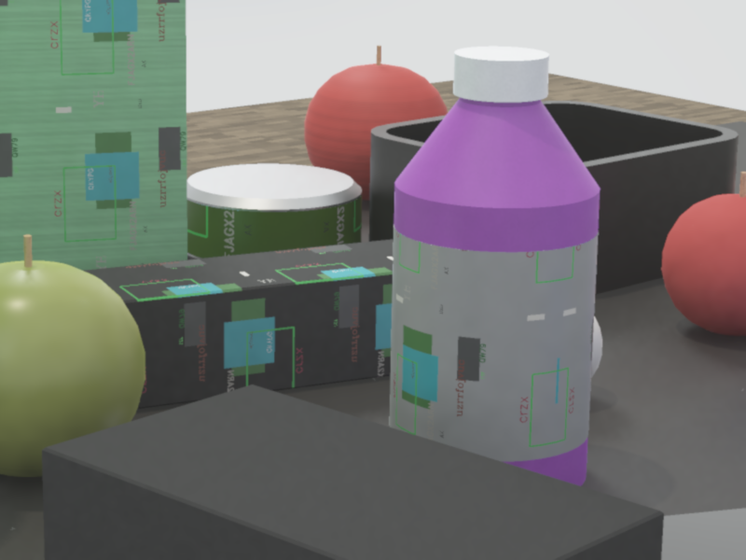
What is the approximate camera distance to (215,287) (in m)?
0.746

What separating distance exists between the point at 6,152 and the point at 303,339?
144 mm

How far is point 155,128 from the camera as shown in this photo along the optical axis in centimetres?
81.9

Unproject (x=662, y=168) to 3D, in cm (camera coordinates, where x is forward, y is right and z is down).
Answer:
(91.8, 13.0, -5.0)

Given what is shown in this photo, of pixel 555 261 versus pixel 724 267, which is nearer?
pixel 555 261

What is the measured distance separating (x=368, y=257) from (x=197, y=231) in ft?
0.522

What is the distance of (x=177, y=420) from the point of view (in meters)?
0.607

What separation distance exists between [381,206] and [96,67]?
185mm

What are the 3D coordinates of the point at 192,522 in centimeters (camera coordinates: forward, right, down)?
(54.4, -4.8, 6.4)

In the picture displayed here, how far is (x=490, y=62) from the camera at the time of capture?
25.03 inches

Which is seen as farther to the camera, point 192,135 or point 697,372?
point 192,135

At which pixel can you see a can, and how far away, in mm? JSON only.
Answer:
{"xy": [270, 209], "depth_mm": 915}

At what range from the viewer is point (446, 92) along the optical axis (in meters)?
6.690

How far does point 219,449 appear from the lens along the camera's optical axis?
58.4 cm

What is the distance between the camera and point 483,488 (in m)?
0.557

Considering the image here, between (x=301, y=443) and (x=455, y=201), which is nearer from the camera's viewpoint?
(x=301, y=443)

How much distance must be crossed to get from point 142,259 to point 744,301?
9.55 inches

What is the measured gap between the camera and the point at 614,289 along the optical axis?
912mm
